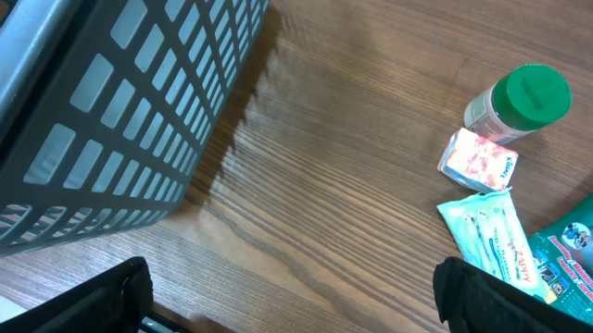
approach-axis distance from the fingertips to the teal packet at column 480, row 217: 200 millimetres
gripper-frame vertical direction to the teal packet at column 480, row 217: down
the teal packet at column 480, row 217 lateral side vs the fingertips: right
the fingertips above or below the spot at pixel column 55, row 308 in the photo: above
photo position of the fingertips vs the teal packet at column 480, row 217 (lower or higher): lower
